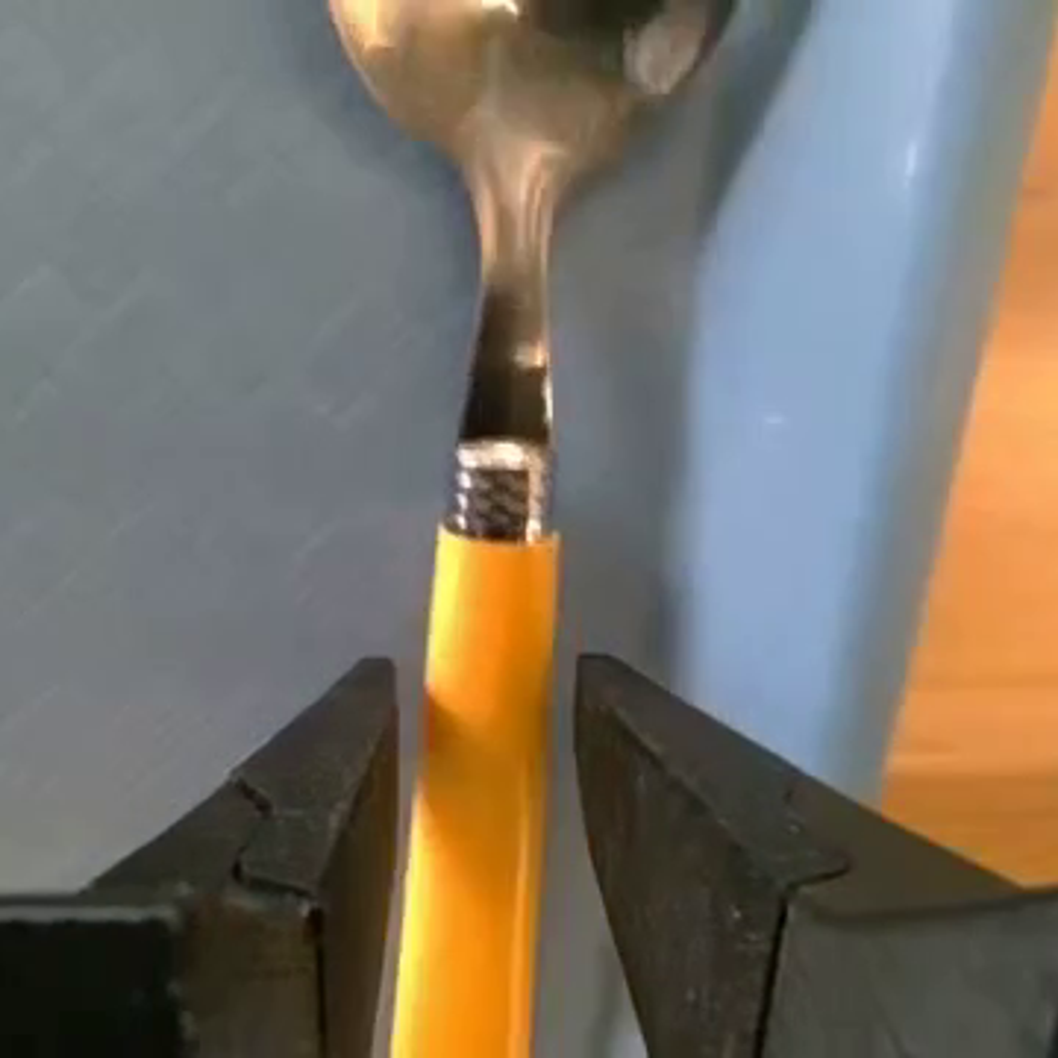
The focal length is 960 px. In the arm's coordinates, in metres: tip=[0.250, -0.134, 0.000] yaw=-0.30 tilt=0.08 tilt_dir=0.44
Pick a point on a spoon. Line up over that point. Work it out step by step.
Spoon: pixel (492, 589)
Spot straight below the gripper: (498, 694)
Gap right in the image ≈ -0.002 m
Gap up in the image ≈ 0.014 m
Image right, in the arm's axes = (cos(yaw), sin(yaw)) = (cos(-0.30), sin(-0.30)) = (0.955, -0.296)
Image up, in the arm's axes = (-sin(yaw), cos(yaw)) = (0.296, 0.955)
Move = gap right · image right + gap up · image up = -0.002 · (0.955, -0.296) + 0.014 · (0.296, 0.955) = (0.002, 0.014) m
New position = tip + move = (0.250, -0.134) + (0.002, 0.014) = (0.252, -0.120) m
Distance to move = √(0.002² + 0.014²) = 0.014 m
Already lined up (within 0.02 m)? 0.014 < 0.02, so yes
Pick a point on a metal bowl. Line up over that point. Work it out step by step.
Metal bowl: pixel (524, 45)
Spot straight below the gripper: (498, 694)
Gap right in the image ≈ 0.000 m
Gap up in the image ≈ 0.067 m
Image right, in the arm's axes = (cos(yaw), sin(yaw)) = (cos(-0.30), sin(-0.30)) = (0.955, -0.296)
Image up, in the arm's axes = (-sin(yaw), cos(yaw)) = (0.296, 0.955)
Move = gap right · image right + gap up · image up = 0.000 · (0.955, -0.296) + 0.067 · (0.296, 0.955) = (0.020, 0.064) m
New position = tip + move = (0.250, -0.134) + (0.020, 0.064) = (0.270, -0.070) m
Distance to move = √(0.020² + 0.064²) = 0.067 m
Already lined up (within 0.02 m)? 0.067 ≥ 0.02, so no
